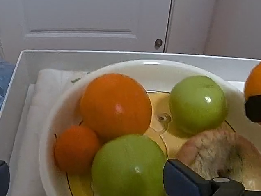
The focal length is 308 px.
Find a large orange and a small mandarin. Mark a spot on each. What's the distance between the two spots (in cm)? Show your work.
Large orange: pixel (115, 105), depth ~ 23.6 cm
Small mandarin: pixel (77, 148), depth ~ 22.2 cm
Gap across the image ~ 4.3 cm
Depth gap = 23.6 - 22.2 = 1.4 cm
Straight-line distance = sqrt(gap across the image**2 + depth gap**2) = sqrt(4.3**2 + 1.4**2) = 4.5 cm
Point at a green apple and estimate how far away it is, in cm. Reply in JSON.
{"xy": [129, 171], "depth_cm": 19.5}
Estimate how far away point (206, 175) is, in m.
0.178
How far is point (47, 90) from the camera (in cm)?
30.6
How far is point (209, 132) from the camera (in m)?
0.199
